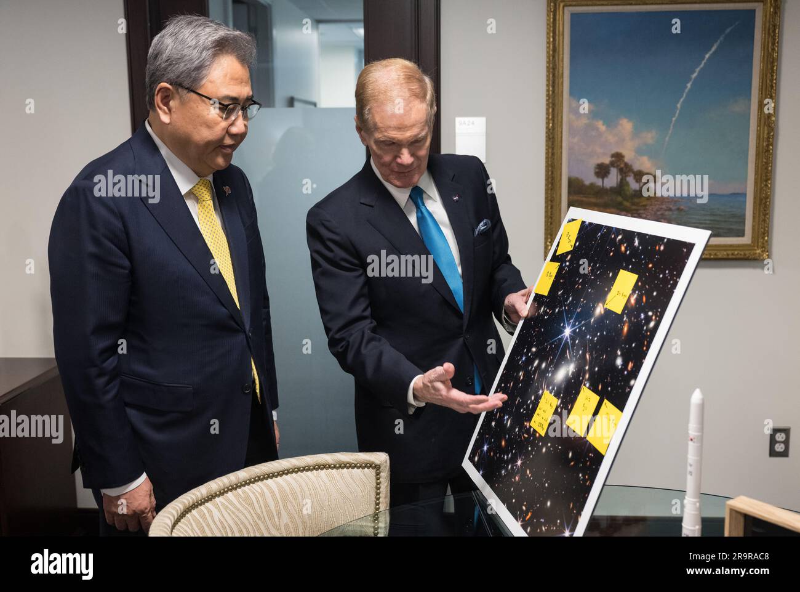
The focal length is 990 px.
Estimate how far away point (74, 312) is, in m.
1.75
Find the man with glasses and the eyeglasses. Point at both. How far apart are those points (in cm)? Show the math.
Man with glasses: at (168, 288), depth ~ 180.4 cm
Eyeglasses: at (229, 106), depth ~ 180.9 cm
Difference in the image plane ~ 34.8 cm
Depth difference = 180.9 - 180.4 = 0.5 cm
Total distance = sqrt(difference in the image plane**2 + depth difference**2) = sqrt(34.8**2 + 0.5**2) = 34.8 cm
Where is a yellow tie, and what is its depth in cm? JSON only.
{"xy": [218, 246], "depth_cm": 188.6}
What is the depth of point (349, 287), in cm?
187.4
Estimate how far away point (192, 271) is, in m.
1.81
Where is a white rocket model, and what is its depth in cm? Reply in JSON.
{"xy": [693, 467], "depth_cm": 135.3}
